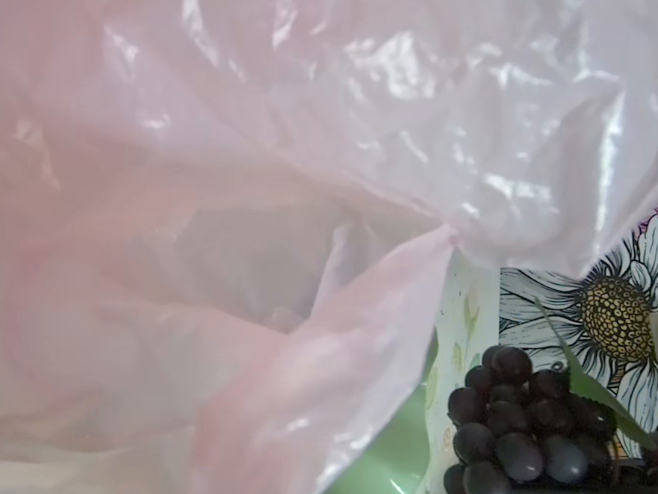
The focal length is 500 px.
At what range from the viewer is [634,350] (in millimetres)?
776

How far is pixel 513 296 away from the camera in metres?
0.85

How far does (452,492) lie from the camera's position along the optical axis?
0.870 ft

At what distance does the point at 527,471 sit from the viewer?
245 millimetres
